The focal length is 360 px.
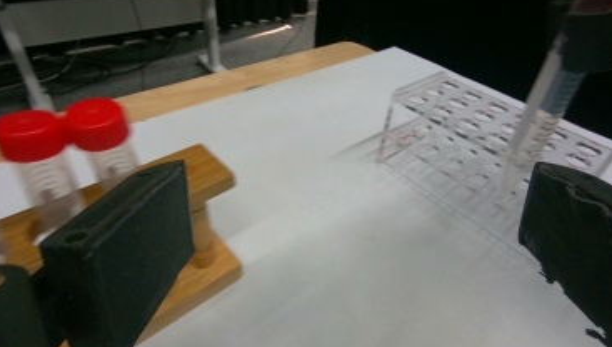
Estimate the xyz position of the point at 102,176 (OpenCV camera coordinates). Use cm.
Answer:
(-8.2, 0.1, 14.9)

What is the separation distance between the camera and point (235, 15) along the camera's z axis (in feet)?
7.31

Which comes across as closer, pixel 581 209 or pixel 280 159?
pixel 581 209

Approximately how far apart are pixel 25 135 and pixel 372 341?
193mm

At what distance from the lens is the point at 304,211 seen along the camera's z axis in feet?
0.94

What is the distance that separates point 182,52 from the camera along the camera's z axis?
1.97 metres

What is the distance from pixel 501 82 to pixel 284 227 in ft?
2.92

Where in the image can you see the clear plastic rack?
(502,142)

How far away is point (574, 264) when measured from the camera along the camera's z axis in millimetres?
71

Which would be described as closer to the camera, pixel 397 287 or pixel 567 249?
pixel 567 249

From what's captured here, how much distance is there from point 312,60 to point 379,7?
0.92 meters

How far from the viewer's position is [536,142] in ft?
0.57

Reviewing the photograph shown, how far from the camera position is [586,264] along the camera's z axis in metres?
0.07

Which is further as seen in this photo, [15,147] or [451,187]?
[451,187]

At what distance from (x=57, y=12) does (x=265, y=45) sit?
1.04m

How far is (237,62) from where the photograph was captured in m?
1.92

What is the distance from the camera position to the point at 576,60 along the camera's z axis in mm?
138

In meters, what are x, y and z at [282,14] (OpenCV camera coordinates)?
(-0.157, -1.080, 2.430)
